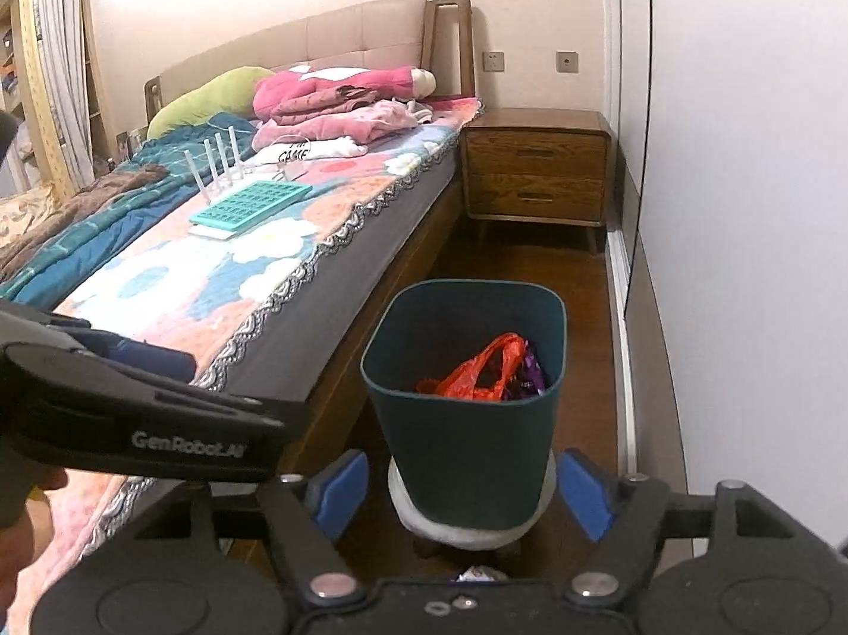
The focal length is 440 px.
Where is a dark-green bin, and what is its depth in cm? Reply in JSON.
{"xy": [470, 460], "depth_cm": 48.1}
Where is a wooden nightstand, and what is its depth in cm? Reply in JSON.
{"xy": [540, 166], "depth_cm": 133.5}
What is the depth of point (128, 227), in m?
0.801
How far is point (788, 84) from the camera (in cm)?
20.8
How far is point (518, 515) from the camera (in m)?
0.575
